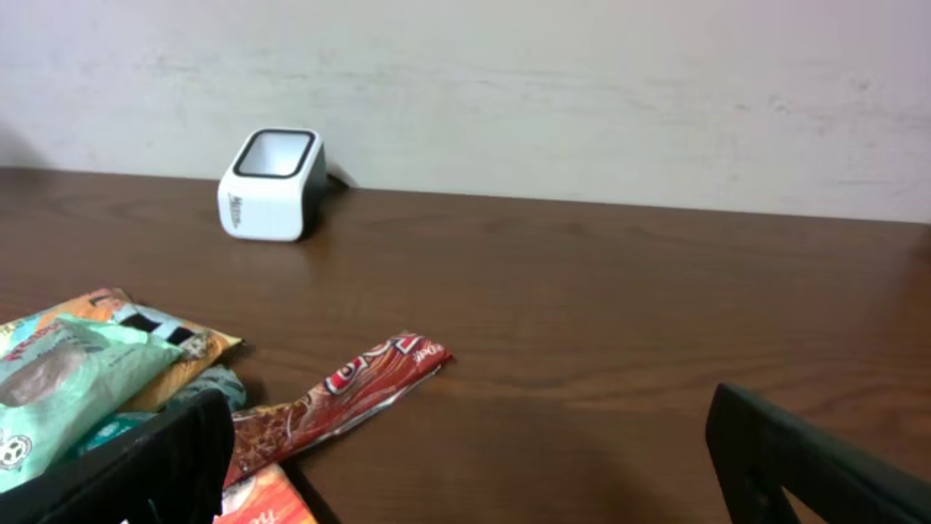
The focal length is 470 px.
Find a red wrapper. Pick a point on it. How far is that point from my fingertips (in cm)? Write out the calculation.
Where the fingertips would meet: at (460, 433), depth ≈ 9.5 cm
Red wrapper: at (280, 430), depth ≈ 24.9 cm
Ahead = object depth - fingertip depth = 24.9 - 9.5 = 15.4 cm
Right of the fingertips ≈ -9.6 cm
Down from the fingertips ≈ 5.5 cm
Total distance = √(ahead² + right² + down²) = √(15.4² + (-9.6)² + 5.5²) = 19.0 cm
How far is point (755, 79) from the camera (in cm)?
51.9
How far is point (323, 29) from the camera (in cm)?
52.9
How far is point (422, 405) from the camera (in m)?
0.314
